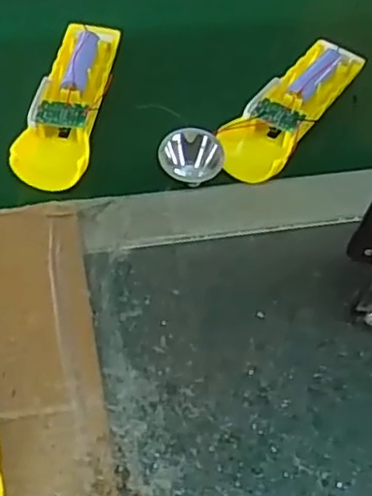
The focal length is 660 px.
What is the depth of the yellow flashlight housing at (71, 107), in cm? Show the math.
Endpoints: (83, 24), (40, 190)
True size ≈ 12.2 cm
Size in pixels = √((83 − 40)² + (190 − 24)²) = 171 px
Depth = focal length × true size ÷ size in pixels = 660 × 12.2 ÷ 171 = 47.1 cm
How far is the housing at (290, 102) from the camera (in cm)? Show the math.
Endpoints: (348, 50), (226, 173)
True size ≈ 12.5 cm
Size in pixels = √((348 − 226)² + (173 − 50)²) = 173 px
Depth = focal length × true size ÷ size in pixels = 660 × 12.5 ÷ 173 = 47.7 cm
